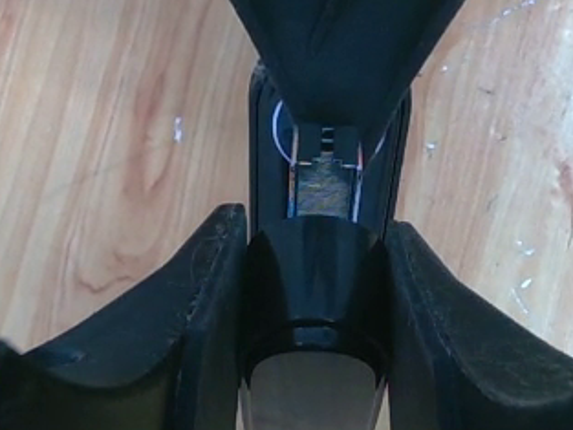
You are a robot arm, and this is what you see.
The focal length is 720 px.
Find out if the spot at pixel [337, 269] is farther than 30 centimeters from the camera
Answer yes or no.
No

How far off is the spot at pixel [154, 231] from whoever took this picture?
28.3 centimeters

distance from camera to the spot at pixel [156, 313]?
9.2 centimeters

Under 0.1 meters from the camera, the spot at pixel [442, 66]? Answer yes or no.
No

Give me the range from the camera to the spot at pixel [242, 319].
9.2 centimeters

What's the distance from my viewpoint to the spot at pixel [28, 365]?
3.7 centimeters

